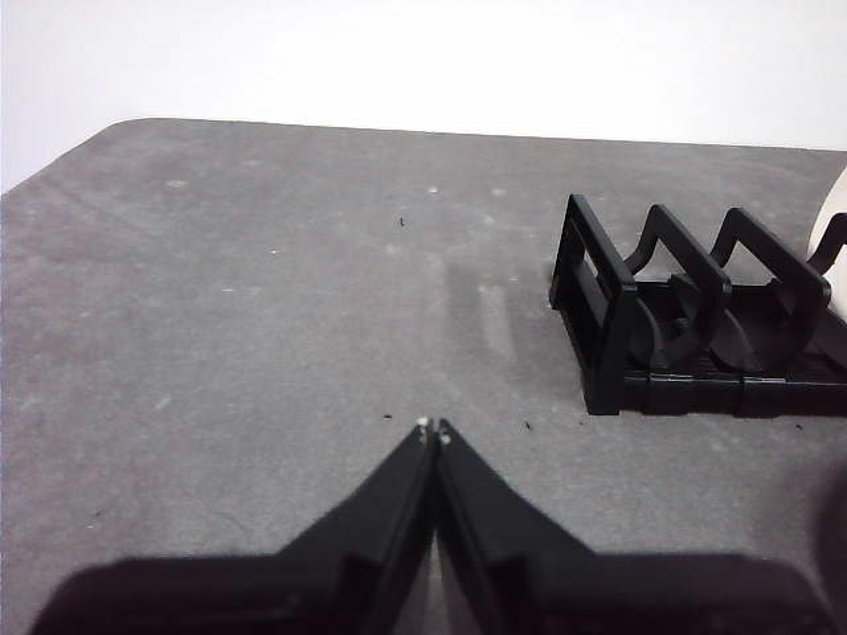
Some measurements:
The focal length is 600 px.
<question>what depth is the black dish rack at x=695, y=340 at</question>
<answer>Approx. 30.7 centimeters.</answer>
